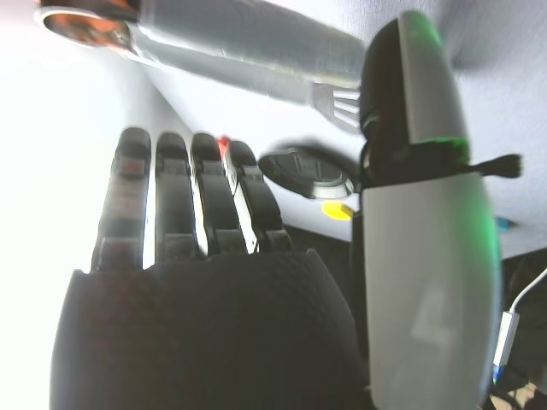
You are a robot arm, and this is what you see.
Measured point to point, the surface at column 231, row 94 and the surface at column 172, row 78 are 8.7 cm apart.
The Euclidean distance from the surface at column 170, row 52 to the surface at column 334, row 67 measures 8.2 cm.
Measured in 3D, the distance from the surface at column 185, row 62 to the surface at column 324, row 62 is 6.9 cm.
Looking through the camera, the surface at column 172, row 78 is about 34.7 cm away.
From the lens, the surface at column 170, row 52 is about 11.7 cm away.
